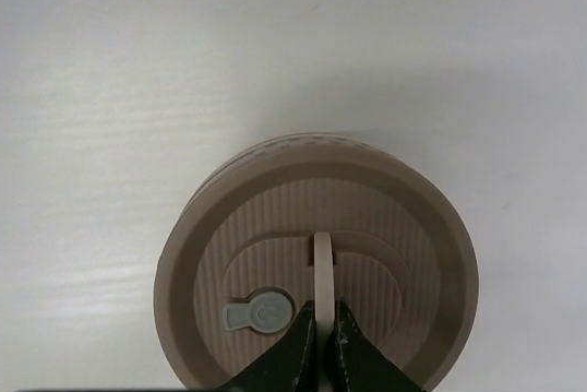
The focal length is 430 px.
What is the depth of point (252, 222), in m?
0.143
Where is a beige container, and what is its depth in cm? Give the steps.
Position in the image: (239, 244)
Edges: (161, 260), (475, 262)
Apparent span = √((475 - 161)² + (262 - 260)²) = 314 px
Real span ≈ 10.6 cm
Depth = focal length · real span / apparent span = 430 · 10.6 / 314 = 14.5 cm
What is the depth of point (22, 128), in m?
0.173
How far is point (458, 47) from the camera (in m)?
0.189
